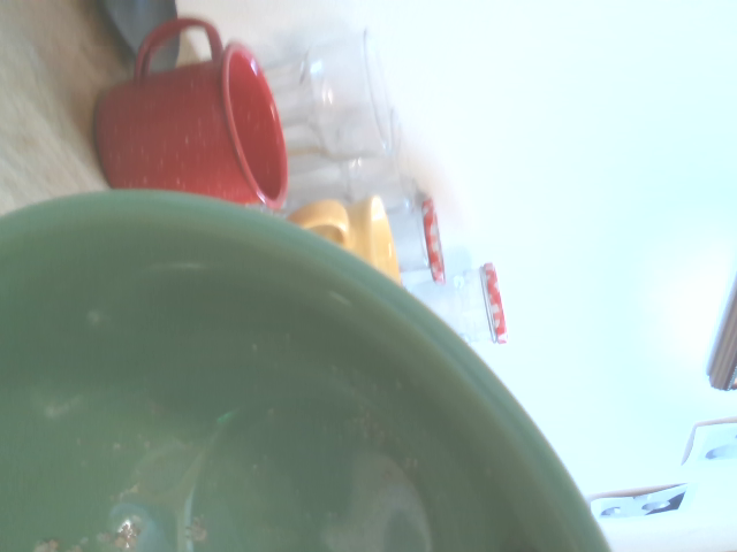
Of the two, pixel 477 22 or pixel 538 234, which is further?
pixel 538 234

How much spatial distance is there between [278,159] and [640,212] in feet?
1.20

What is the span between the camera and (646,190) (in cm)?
61.8

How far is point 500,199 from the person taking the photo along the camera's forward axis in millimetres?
623

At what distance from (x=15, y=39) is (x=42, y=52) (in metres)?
0.02

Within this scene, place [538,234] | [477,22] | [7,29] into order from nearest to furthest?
[7,29]
[477,22]
[538,234]

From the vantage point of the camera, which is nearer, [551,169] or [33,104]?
[33,104]

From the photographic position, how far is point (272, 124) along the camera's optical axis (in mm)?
424

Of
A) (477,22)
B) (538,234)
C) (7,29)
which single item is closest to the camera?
(7,29)

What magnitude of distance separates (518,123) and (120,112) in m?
0.33

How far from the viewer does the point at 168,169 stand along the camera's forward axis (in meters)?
0.36

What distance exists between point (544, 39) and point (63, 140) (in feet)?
1.17

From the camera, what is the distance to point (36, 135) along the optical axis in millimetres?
318

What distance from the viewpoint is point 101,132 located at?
1.186ft

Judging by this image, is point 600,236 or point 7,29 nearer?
point 7,29

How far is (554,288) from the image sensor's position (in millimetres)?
690

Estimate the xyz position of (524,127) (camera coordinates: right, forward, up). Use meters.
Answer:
(0.127, 0.578, 0.118)

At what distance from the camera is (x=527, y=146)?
58.9cm

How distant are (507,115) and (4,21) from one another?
378 millimetres

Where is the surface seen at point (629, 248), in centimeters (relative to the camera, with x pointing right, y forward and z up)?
(24.3, 66.0, 1.9)

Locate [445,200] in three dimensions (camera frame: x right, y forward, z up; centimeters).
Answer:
(6.7, 62.3, 6.2)

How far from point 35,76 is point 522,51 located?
13.85 inches

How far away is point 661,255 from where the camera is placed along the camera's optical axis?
665mm
